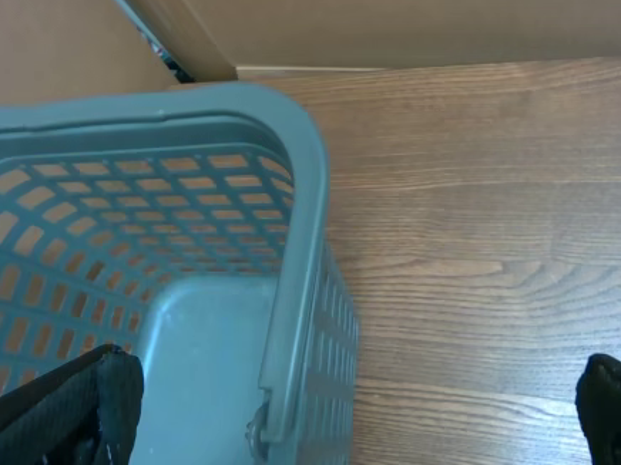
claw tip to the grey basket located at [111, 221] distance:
35.3 centimeters.
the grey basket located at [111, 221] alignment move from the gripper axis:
Left: 20.3 centimeters and down: 10.5 centimeters.
